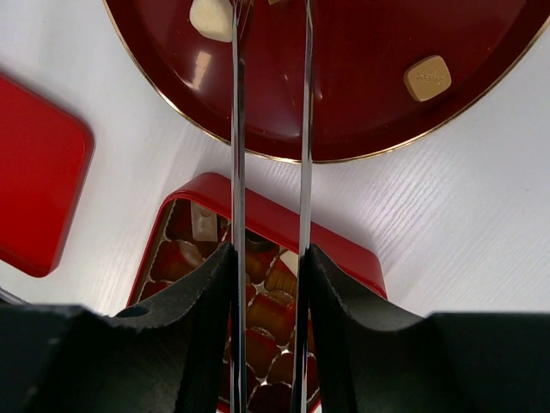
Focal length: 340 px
Find the depth of the spot at pixel (477,35).
[A] 21.8 cm
[B] 45.3 cm
[A] 21.8 cm
Which would the camera see as farther away: the spot at pixel (284,301) or the spot at pixel (324,153)?
[A] the spot at pixel (284,301)
[B] the spot at pixel (324,153)
[A] the spot at pixel (284,301)
Give the depth of the spot at pixel (288,138) relative to the camera.
[A] 16.2 cm
[B] 26.0 cm
[C] 41.7 cm
[D] 10.1 cm
[B] 26.0 cm
For the spot at pixel (504,218) and the spot at pixel (36,220), whose distance to the camera is larger?
[A] the spot at pixel (504,218)
[B] the spot at pixel (36,220)
[B] the spot at pixel (36,220)
Report the depth value at the spot at pixel (512,100).
[A] 12.4 cm
[B] 23.0 cm
[C] 42.6 cm
[B] 23.0 cm
Judging from the image, how far is the spot at pixel (512,100) from the spot at pixel (324,153)?
[A] 38.9 cm
[B] 22.8 cm
[C] 66.2 cm
[D] 13.4 cm
[D] 13.4 cm
I need the actual distance from the spot at pixel (477,35) to the spot at pixel (36,220), not the on-screen one.
[A] 85.3 cm
[B] 41.2 cm
[B] 41.2 cm
